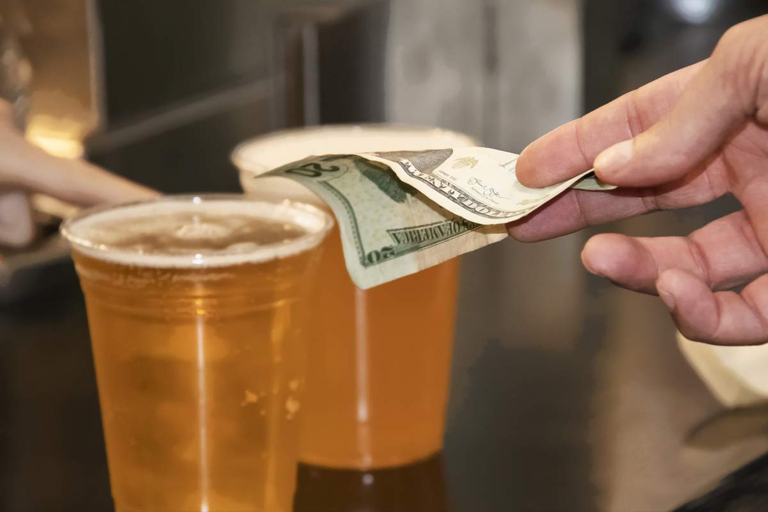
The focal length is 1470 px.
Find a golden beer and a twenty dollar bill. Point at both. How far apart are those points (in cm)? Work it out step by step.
Golden beer: pixel (368, 326), depth ≈ 57.9 cm
Twenty dollar bill: pixel (418, 206), depth ≈ 54.4 cm
Difference in the image plane ≈ 5.0 cm
Depth difference = 57.9 - 54.4 = 3.5 cm
Distance = √(difference in the image plane² + depth difference²) = √(5.0² + 3.5²) = 6.1 cm
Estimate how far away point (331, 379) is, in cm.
58.6
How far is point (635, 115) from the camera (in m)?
0.57
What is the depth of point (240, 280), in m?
0.49
